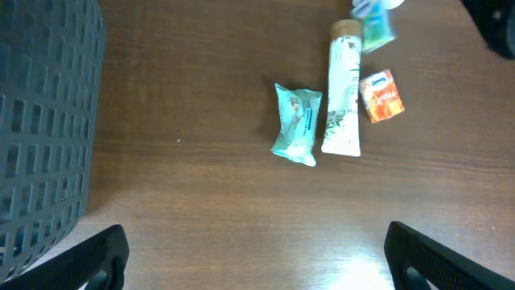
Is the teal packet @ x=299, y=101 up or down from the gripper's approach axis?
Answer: down
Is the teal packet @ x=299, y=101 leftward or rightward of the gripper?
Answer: right
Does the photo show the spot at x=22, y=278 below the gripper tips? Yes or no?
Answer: Yes.
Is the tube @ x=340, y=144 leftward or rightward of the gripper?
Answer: right
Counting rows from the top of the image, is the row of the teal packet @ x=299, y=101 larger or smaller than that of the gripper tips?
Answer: Smaller.
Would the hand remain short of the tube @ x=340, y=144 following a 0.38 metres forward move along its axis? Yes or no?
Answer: No.
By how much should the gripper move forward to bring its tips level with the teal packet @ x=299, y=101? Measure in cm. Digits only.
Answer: 30.6
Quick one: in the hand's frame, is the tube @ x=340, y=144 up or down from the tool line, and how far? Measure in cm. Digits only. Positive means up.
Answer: -10.4
